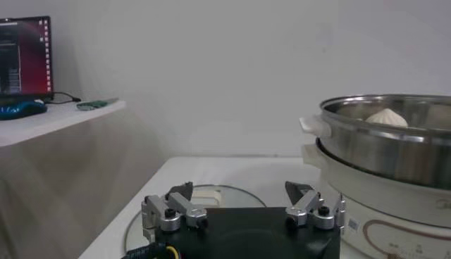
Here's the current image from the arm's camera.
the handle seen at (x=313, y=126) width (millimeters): 46
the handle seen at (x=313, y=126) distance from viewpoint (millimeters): 385
